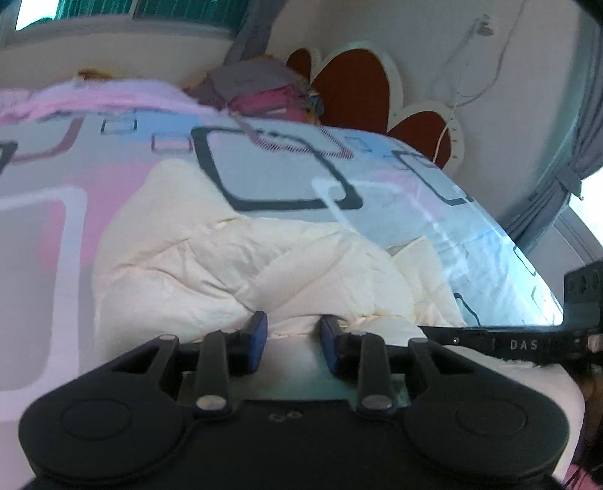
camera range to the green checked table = not in the image
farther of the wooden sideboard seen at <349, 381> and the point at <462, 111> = not in this picture
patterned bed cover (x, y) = <283, 176>
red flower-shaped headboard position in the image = <350, 87>
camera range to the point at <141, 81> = 62.0 centimeters
